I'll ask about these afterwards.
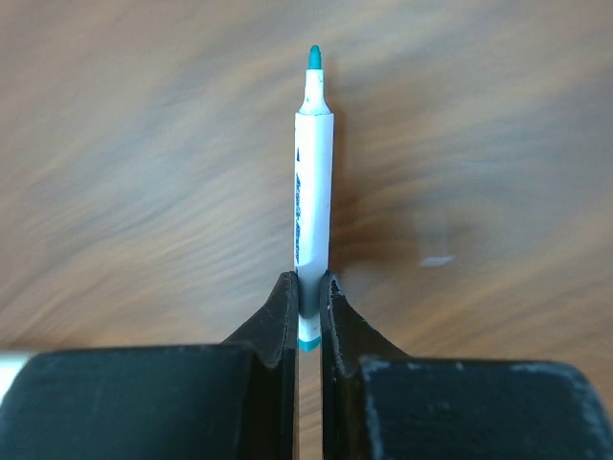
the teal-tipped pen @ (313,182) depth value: 0.125 m
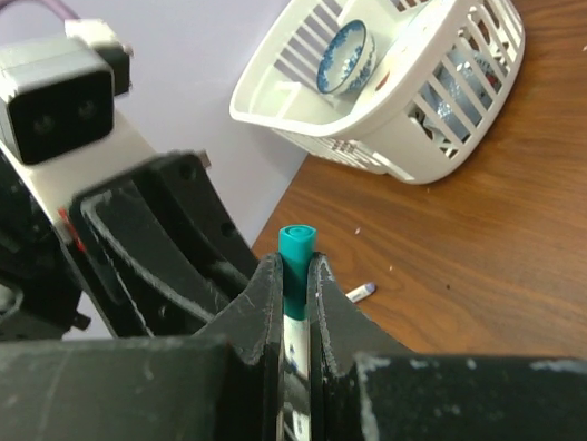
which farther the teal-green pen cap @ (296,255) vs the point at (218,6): the point at (218,6)
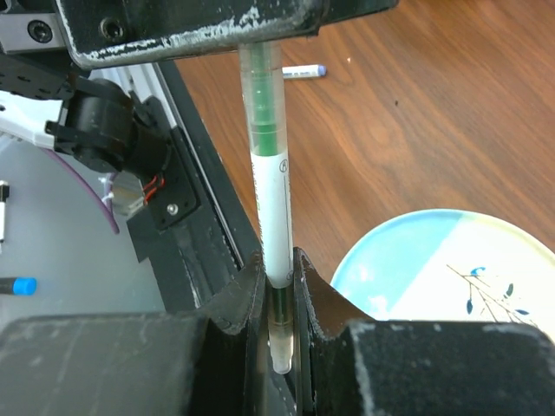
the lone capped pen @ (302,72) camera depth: 0.399 m
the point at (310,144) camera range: 0.385 m
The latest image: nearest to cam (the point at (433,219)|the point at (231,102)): the point at (433,219)
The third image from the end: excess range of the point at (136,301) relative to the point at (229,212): 0.030 m
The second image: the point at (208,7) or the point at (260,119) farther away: the point at (208,7)
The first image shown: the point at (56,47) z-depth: 0.157 m
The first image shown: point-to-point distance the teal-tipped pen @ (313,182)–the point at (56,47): 0.128 m
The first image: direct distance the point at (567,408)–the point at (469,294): 0.138 m
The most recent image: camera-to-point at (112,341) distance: 0.032 m
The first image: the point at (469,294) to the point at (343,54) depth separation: 0.024 m
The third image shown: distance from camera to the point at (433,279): 0.299 m
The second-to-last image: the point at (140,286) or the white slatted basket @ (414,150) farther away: the white slatted basket @ (414,150)
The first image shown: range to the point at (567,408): 0.031 m
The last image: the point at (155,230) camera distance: 0.444 m
